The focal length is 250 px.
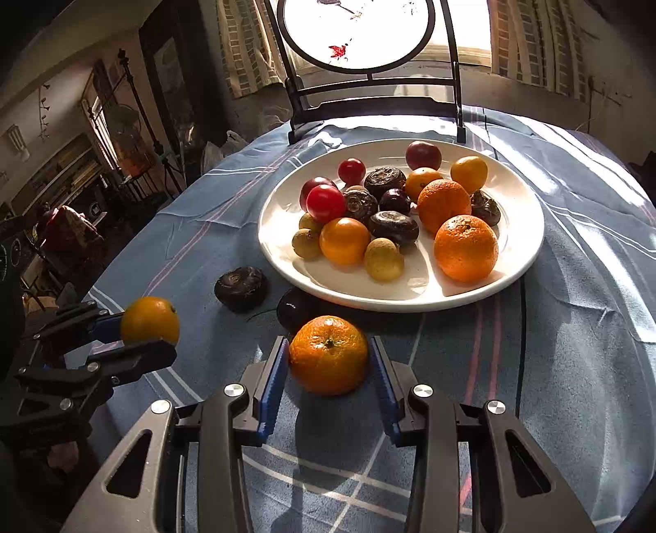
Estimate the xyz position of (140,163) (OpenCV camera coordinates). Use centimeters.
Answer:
(-195.3, -119.2, 185.1)

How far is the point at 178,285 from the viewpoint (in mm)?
237

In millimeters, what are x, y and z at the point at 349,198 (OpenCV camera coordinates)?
(16, -66, 199)

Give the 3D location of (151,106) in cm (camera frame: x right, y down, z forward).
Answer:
(-136.7, -132.7, 121.7)

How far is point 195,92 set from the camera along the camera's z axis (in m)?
1.077

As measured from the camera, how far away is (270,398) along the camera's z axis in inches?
3.19

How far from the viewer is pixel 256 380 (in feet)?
0.284

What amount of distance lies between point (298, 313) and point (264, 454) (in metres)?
0.092

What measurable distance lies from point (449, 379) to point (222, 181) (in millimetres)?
438

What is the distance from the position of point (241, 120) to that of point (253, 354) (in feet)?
5.247

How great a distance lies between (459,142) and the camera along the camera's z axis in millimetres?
350

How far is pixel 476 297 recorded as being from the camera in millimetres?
117

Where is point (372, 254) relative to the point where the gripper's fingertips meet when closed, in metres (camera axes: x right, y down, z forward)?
(0.027, -0.053, 0.036)

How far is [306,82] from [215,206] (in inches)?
44.87

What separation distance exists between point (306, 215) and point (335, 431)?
0.539ft

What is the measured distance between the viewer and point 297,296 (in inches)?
6.42

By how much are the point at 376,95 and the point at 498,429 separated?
4.311ft

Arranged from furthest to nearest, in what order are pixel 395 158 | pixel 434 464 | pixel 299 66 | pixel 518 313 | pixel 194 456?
pixel 299 66, pixel 395 158, pixel 518 313, pixel 194 456, pixel 434 464

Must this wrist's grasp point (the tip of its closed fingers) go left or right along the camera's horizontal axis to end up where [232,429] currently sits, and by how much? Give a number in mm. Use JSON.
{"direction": "left", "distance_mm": 30}

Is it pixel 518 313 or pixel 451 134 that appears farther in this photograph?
pixel 451 134

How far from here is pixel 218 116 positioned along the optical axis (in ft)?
4.132

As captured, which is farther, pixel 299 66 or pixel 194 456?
pixel 299 66

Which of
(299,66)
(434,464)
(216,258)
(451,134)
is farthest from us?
(299,66)

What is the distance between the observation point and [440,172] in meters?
0.251

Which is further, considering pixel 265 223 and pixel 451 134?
pixel 451 134

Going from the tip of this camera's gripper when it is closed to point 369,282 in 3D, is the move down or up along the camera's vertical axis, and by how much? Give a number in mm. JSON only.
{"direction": "up", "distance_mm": 34}

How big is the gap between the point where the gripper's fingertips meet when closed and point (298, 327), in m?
0.037
